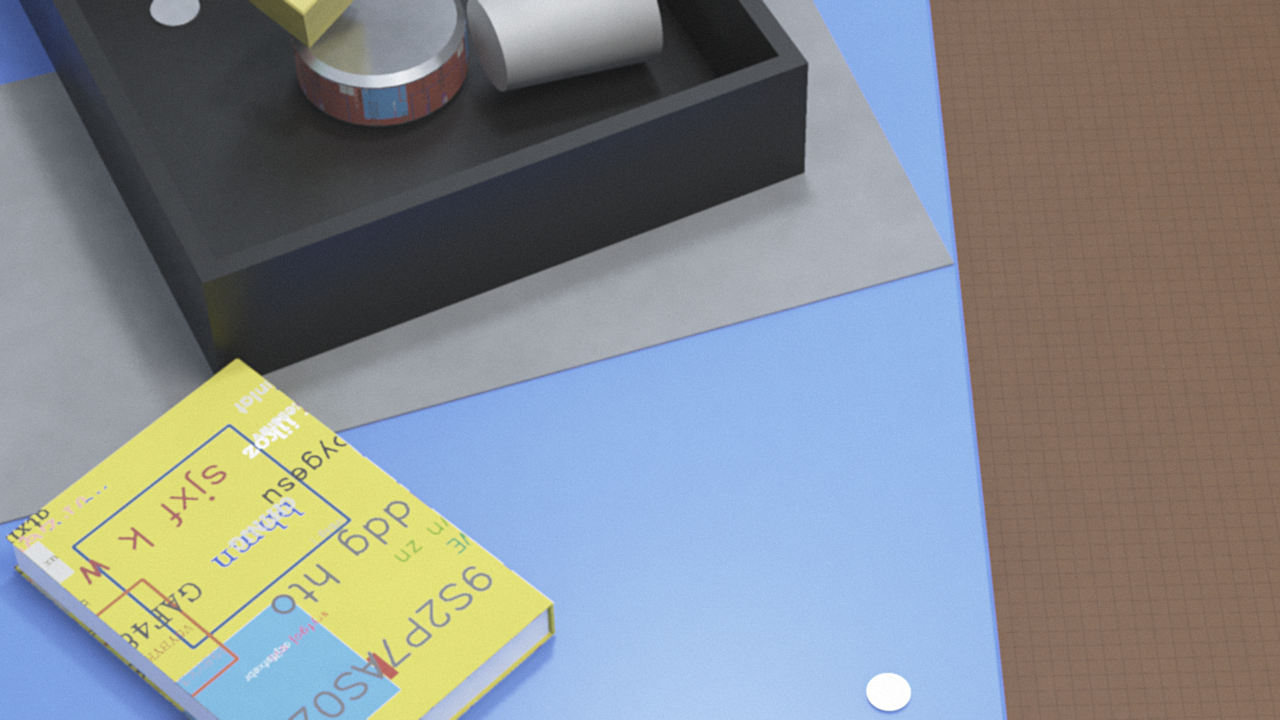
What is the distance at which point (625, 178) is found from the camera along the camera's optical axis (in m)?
1.49

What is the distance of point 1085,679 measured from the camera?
222.6cm

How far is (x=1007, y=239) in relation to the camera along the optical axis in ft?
8.15

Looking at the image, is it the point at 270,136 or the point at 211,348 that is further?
the point at 270,136

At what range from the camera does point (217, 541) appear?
4.555 ft

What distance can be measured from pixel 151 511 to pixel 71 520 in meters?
0.04

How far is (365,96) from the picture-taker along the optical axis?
155.0cm

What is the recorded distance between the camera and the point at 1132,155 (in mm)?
2538

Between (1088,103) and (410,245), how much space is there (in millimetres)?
1218

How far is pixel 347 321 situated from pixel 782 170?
0.23 m

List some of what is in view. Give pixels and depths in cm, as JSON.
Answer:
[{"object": "coin", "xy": [888, 693], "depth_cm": 136.1}, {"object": "cup", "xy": [561, 37], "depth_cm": 154.2}]

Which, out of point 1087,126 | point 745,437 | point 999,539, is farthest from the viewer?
point 1087,126

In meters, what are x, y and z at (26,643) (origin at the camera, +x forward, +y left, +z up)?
(1.387, 0.264, -0.122)

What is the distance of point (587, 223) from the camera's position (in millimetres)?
1505

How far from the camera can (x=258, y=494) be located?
1404mm

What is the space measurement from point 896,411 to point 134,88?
0.42 metres

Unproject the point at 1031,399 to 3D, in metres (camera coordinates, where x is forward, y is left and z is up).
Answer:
(2.384, -0.289, -0.029)

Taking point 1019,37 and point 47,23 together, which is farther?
point 1019,37
